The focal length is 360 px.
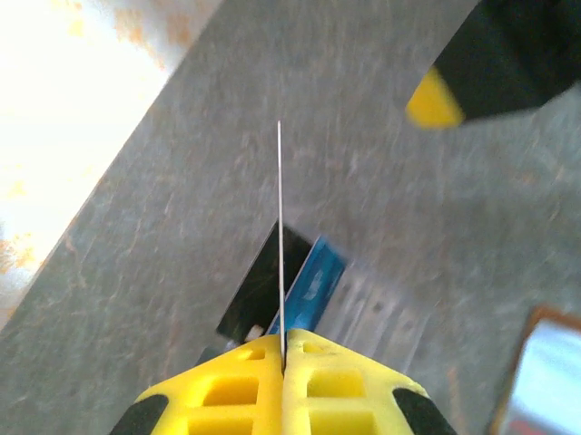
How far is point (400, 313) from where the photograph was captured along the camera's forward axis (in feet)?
1.01

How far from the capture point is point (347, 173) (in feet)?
1.30

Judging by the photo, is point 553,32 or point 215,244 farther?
point 215,244

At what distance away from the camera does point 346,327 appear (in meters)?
0.32

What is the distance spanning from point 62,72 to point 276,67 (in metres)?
0.29

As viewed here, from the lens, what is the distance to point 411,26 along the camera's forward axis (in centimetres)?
47.2

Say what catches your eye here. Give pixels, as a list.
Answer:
- held card (280, 236)

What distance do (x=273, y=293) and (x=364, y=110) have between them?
274 mm

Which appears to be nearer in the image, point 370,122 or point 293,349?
point 293,349

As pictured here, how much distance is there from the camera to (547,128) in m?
0.34

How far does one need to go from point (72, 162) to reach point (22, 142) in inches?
2.62

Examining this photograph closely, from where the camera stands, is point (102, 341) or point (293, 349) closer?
point (293, 349)

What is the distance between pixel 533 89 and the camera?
16.9 centimetres

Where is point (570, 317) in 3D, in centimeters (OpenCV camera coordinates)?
(21.4, 7.5, 26.6)

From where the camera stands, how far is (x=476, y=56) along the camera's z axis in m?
0.17

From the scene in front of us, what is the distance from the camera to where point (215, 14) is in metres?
0.66

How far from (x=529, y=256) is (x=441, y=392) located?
5.34 inches

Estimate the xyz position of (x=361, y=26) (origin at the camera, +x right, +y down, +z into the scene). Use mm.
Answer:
(108, -274, 506)
